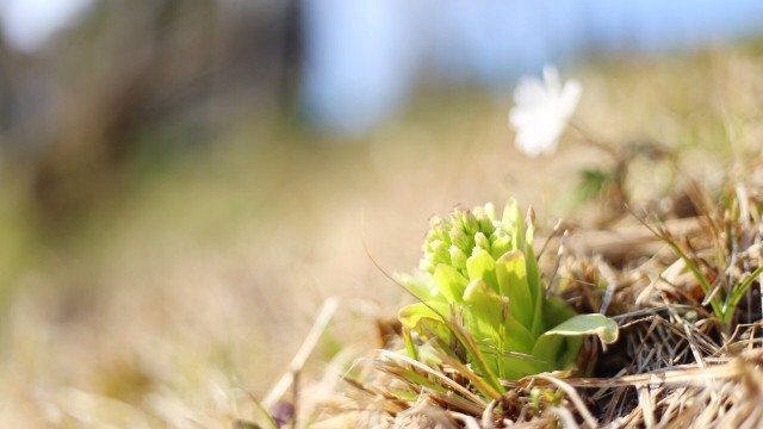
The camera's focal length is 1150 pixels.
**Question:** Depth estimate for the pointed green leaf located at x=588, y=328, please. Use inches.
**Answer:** around 14.3 inches

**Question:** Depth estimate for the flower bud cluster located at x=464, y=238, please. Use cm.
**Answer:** around 37.5 centimeters

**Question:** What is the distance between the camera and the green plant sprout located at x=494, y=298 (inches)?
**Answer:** around 14.5 inches

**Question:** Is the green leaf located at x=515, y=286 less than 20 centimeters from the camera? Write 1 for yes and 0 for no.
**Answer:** 0

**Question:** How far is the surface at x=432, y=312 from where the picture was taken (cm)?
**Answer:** around 37.9 centimeters

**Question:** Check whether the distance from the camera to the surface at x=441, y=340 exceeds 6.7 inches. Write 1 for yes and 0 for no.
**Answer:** 1

